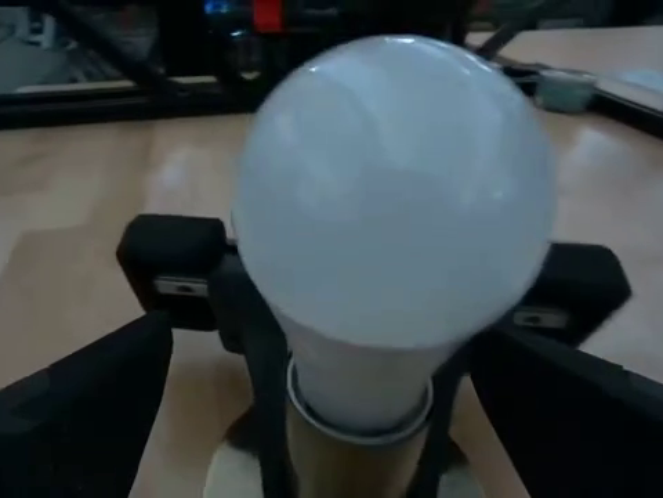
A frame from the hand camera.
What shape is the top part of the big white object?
Round, like a ball.

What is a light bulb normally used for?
Giving light.

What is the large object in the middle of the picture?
It is a white light bulb.

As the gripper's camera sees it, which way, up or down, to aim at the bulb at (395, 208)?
Up

